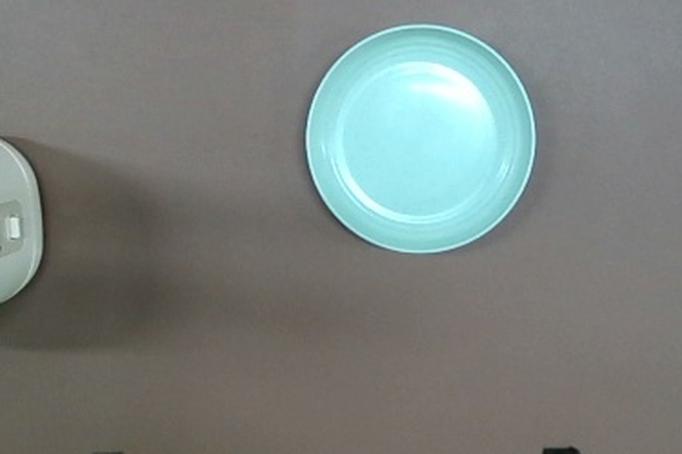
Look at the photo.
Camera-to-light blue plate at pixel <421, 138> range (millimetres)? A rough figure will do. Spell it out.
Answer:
Six hundred twenty-two millimetres.
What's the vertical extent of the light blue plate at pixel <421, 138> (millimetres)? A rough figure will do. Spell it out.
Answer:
Nineteen millimetres.
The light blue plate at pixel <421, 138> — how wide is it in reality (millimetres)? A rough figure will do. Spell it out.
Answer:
One hundred ninety-seven millimetres.
